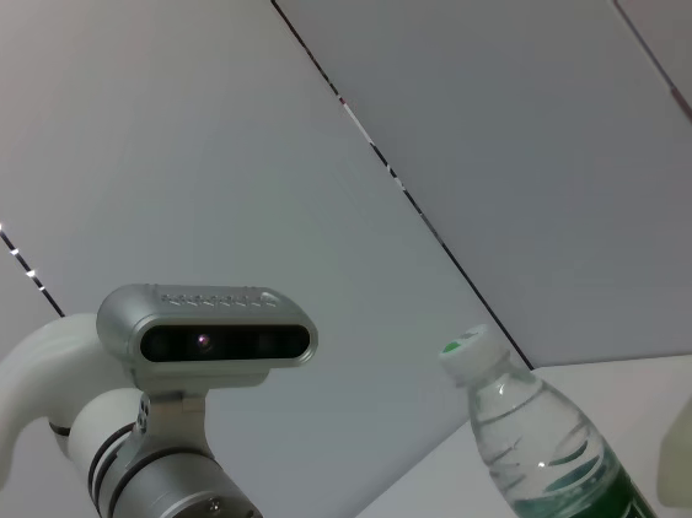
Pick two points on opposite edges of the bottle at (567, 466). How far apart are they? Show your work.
Real size ~ 6.0 cm
Edges: (510, 506), (607, 440)
Size in the image = sqrt((607 - 510)**2 + (506 - 440)**2) = 117 px
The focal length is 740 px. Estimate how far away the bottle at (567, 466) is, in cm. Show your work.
Distance = focal length * real size / size in the image = 740 * 6.0 / 117 = 37.9 cm
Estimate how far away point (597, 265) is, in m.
0.691
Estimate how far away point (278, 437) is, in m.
0.835
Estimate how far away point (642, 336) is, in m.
0.703
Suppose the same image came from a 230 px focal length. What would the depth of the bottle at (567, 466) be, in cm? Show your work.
Distance = focal length * real size / size in the image = 230 * 6.0 / 117 = 11.8 cm
